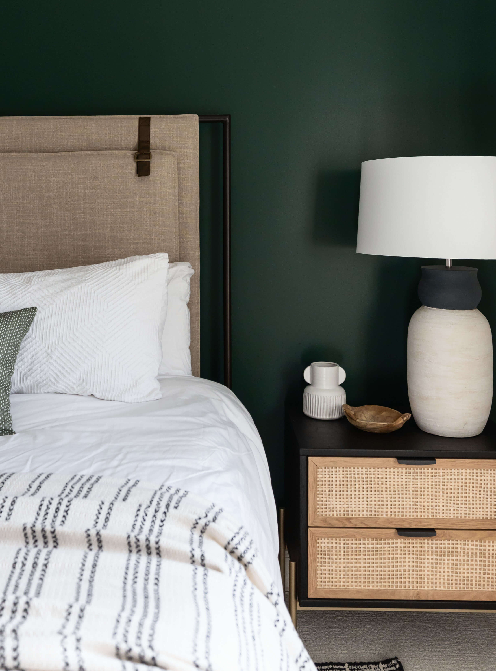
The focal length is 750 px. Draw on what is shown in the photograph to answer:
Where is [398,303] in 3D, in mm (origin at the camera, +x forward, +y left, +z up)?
(2759, -554, 118)

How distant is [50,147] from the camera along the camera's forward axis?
2.59 metres

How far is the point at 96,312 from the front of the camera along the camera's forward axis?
83.4 inches

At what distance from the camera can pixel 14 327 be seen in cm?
196

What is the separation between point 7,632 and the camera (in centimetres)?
89

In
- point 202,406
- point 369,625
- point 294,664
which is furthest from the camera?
point 369,625

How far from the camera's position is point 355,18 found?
2662 mm

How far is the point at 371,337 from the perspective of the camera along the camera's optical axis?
2.77 meters

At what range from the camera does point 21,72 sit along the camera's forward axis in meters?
2.71

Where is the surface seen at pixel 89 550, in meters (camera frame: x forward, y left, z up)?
(1.13, 0.23, -0.32)

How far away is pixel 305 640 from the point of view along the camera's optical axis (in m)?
2.42

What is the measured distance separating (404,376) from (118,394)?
3.79ft

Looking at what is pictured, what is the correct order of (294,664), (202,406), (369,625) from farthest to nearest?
(369,625)
(202,406)
(294,664)

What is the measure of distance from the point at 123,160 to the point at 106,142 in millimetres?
111

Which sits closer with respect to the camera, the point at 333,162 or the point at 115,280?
the point at 115,280

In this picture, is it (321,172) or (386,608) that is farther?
(321,172)

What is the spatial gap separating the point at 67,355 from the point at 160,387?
296mm

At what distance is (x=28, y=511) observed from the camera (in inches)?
47.4

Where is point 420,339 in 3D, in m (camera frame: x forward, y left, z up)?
(2.39, -0.55, -0.01)

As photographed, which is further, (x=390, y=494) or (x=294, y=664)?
(x=390, y=494)

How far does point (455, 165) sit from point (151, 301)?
97 cm

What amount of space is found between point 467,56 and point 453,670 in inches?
80.5

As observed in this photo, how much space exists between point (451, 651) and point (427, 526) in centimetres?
43
